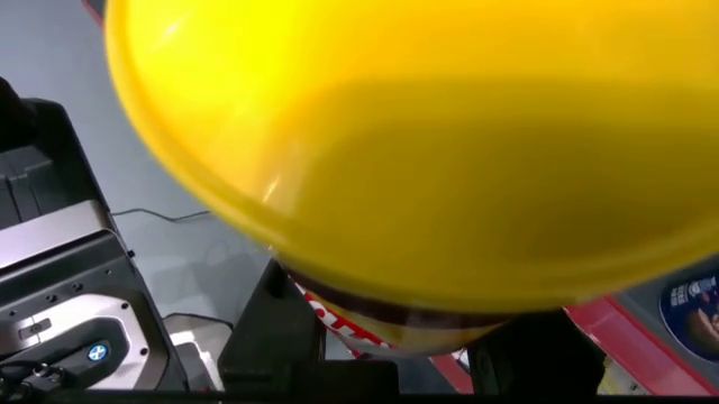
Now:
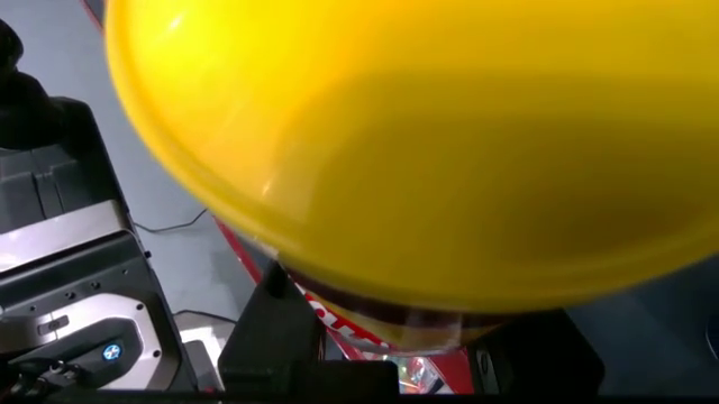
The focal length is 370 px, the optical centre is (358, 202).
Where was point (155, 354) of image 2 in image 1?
[142, 352]
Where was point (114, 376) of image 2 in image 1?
[100, 377]
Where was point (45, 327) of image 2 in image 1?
[26, 331]
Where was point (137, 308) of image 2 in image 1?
[122, 307]
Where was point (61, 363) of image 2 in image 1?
[44, 365]
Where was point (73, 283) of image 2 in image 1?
[54, 286]
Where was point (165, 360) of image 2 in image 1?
[153, 359]
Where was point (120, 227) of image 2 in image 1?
[101, 226]
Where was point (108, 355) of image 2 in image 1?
[94, 356]
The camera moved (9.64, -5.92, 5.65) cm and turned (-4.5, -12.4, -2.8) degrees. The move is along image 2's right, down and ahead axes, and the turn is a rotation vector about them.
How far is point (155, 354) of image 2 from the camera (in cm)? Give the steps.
In image 1: (142, 352)
Lens distortion: small
Without the rotation = (142, 352) rotated by (4.5, 12.4, 2.8) degrees = (237, 299)
Parallax in x = 237 − 155 = 82 px
Pixels from centre = 237 − 358 = -121 px
Depth = (focal length × move right − pixels from centre × move ahead) ÷ parallax = (370 × 9.64 − (-121) × 5.65) ÷ 82 = (3566.8 − (-683.65)) ÷ 82 = 4250.45 ÷ 82 = 51.8 cm
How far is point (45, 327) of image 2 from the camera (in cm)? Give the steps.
In image 1: (26, 331)
Lens distortion: small
Without the rotation = (26, 331) rotated by (4.5, 12.4, 2.8) degrees = (149, 271)
Parallax in x = 149 − 45 = 104 px
Pixels from centre = 149 − 358 = -209 px
Depth = (focal length × move right − pixels from centre × move ahead) ÷ parallax = (370 × 9.64 − (-209) × 5.65) ÷ 104 = (3566.8 − (-1180.85)) ÷ 104 = 4747.65 ÷ 104 = 45.7 cm
